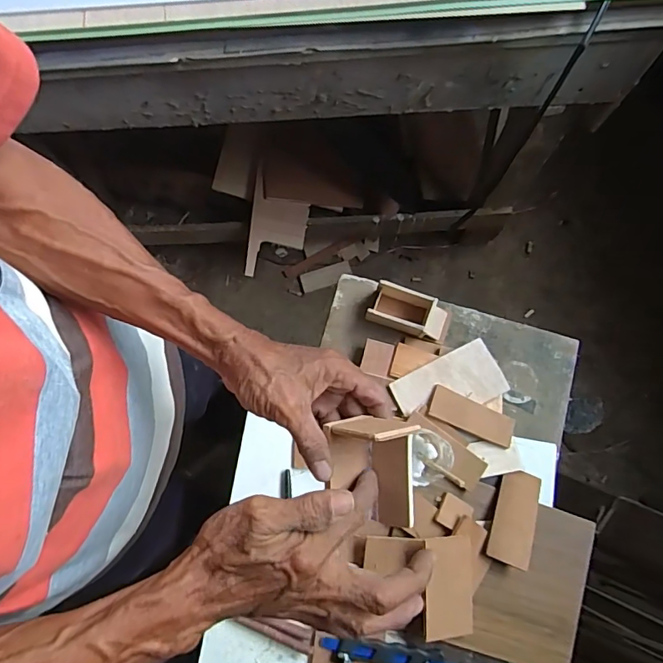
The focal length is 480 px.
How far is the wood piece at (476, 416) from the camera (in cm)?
60.8
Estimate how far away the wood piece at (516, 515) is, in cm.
58.8
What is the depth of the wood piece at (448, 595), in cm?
54.6
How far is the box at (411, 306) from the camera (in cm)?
64.3
